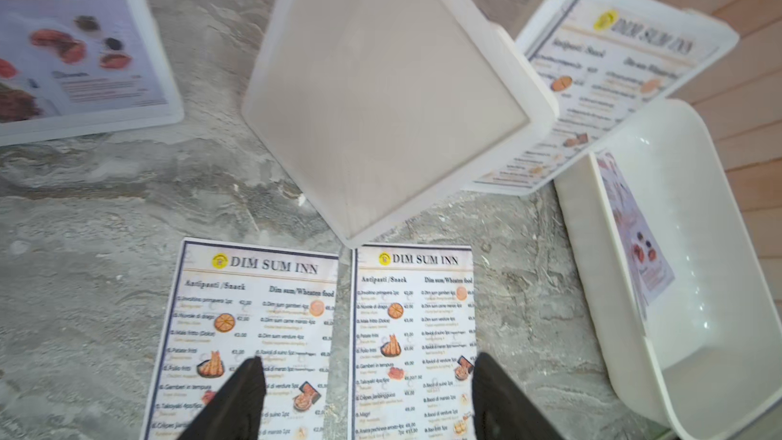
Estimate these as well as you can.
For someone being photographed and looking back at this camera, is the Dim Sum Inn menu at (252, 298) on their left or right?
right
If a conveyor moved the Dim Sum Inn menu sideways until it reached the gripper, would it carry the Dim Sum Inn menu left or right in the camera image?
right
